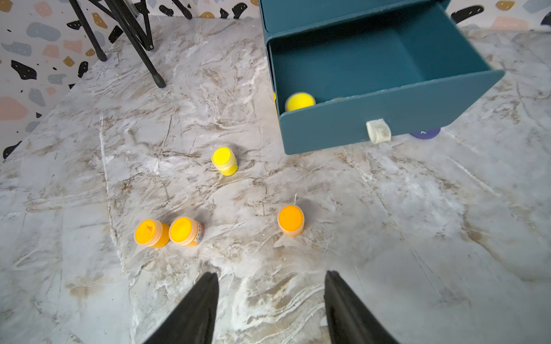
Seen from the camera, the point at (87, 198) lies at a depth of 33.1 centimetres.
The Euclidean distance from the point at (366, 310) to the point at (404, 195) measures 24.4 centimetres.
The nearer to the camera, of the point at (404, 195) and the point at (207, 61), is the point at (404, 195).
